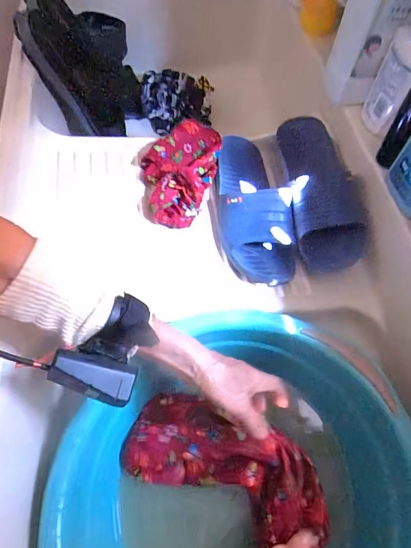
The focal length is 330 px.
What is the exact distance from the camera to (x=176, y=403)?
18.00 inches

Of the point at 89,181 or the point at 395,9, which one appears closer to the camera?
the point at 395,9

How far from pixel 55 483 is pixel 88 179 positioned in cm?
39.9

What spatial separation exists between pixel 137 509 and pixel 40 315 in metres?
0.367

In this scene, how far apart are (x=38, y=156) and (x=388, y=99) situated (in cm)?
48.4

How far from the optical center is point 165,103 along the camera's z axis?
0.723m

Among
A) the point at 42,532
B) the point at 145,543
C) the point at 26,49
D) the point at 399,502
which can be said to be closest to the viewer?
the point at 42,532

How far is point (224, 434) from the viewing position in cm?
40.5

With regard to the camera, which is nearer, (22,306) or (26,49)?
(22,306)

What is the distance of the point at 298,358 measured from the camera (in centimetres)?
43.9

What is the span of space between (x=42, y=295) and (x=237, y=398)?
208mm

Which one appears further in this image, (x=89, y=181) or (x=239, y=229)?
(x=89, y=181)

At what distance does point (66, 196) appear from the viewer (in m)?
0.515

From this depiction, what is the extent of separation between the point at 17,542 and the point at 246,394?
0.257 metres

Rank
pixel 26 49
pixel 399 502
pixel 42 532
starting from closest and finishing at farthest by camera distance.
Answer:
1. pixel 42 532
2. pixel 399 502
3. pixel 26 49

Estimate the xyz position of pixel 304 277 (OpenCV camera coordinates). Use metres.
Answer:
(0.141, 0.005, 0.469)

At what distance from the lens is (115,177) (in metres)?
0.514

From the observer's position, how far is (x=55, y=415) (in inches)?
15.57

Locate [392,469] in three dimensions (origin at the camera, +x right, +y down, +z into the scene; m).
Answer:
(0.223, 0.233, 0.395)

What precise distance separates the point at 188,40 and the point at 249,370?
87.9 cm

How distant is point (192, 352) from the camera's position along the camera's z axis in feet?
1.055

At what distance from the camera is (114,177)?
0.514 metres

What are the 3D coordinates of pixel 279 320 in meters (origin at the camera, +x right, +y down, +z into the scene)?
(0.092, 0.058, 0.411)
